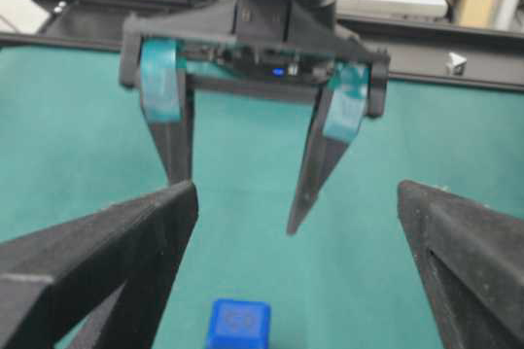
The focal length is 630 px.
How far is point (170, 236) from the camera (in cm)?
13.7
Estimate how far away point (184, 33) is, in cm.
28.4
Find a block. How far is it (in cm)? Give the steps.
Pixel: (238, 339)
Opposite edges: (207, 338), (267, 342)
Apparent span = √((267 − 207)² + (342 − 338)²) = 60 px
Actual span ≈ 3.8 cm
Distance from the camera = focal length × actual span / apparent span = 630 × 3.8 / 60 = 39.9 cm
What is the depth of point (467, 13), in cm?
191.7
